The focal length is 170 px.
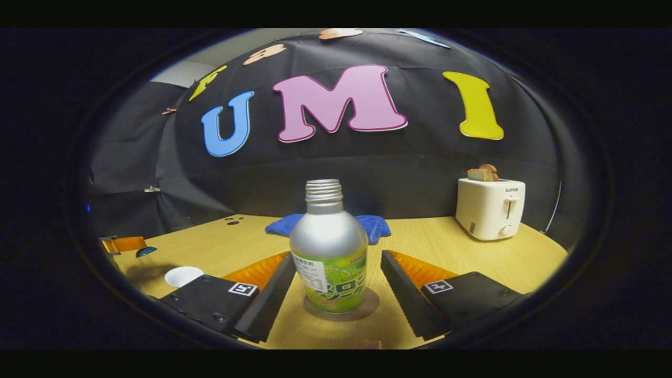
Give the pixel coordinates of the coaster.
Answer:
(370, 305)

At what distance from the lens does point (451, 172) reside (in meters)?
0.423

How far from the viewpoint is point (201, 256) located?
0.304 m

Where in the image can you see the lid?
[145,251]

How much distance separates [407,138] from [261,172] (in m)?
0.483

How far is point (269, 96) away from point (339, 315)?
0.656 metres

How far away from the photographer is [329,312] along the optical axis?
6.35 inches

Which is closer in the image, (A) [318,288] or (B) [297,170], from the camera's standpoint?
(A) [318,288]

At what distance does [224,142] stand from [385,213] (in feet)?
2.053

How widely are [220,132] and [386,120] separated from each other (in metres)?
0.556

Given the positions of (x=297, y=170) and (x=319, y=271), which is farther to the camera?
(x=297, y=170)

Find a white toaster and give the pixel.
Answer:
(489, 208)

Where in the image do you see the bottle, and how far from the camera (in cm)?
(329, 252), 12.2 cm

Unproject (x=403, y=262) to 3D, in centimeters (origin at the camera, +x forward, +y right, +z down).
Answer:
(12.5, 5.7, 6.7)

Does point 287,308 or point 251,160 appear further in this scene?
point 251,160

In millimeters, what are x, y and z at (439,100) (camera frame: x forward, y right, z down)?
(349, 298, -309)

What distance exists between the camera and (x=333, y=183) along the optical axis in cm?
13.7

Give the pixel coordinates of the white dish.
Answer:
(183, 275)

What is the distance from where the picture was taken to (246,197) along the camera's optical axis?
0.580 meters

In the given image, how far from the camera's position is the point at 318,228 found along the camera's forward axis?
0.130 m

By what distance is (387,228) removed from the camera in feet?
1.458

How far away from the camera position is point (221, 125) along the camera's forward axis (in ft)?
1.466
